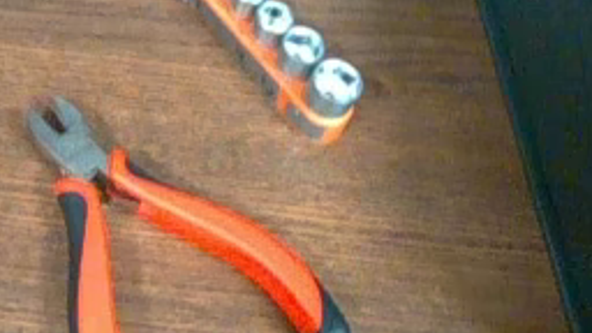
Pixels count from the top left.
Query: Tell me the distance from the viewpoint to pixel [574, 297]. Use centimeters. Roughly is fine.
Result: 24
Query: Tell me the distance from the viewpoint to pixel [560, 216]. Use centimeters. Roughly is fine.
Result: 25
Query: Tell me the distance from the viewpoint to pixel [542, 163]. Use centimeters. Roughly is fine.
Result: 26
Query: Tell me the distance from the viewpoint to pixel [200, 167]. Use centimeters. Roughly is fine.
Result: 23
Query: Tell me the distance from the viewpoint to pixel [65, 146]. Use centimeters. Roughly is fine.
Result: 21
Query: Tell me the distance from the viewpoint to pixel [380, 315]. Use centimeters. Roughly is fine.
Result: 22
